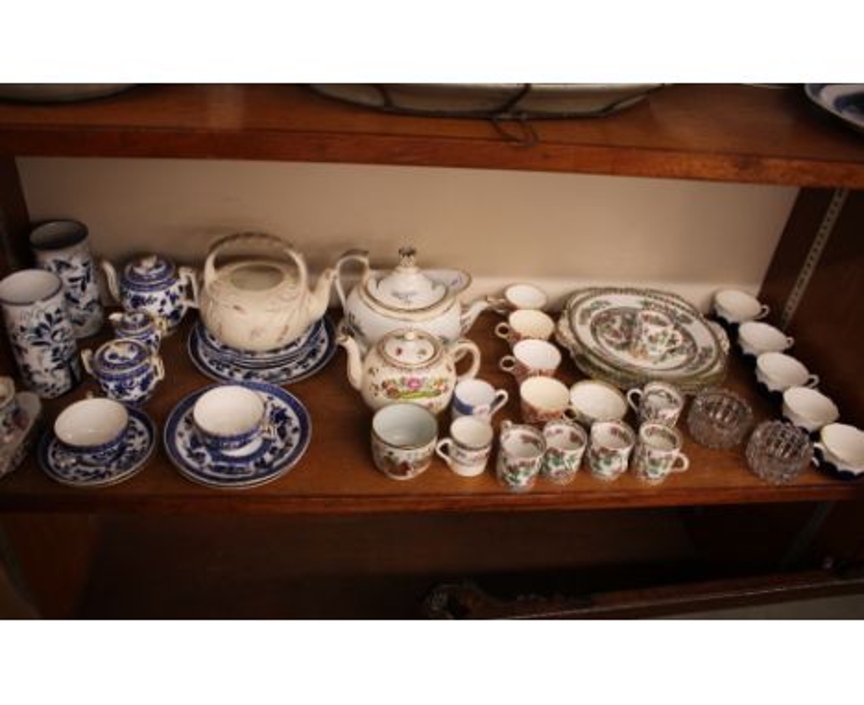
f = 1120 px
[request] I'm curious how wide the blue and white plate seen at x=252, y=462 is. [m] Just the number.
[reply] 0.19
[request] Give the true size of the small floral teapot seen at x=408, y=368 along its longest axis. [m] Just the number.
[reply] 0.17
[request] Find the distance between the small floral teapot seen at x=408, y=368 and the teapot stand plate seen at x=266, y=375. [m] Just the number.
[reply] 0.23
[request] How long is the white teapot with floral transfer print seen at x=405, y=299, measured along its longest visible side (m)? Just the number.
[reply] 0.21
[request] Roughly how long would you say the teapot stand plate seen at x=266, y=375 is (m)? Just the number.
[reply] 0.20
[request] Along the viewing direction, how far away is the small floral teapot seen at x=408, y=368 (m)? Just the number.
[reply] 1.47
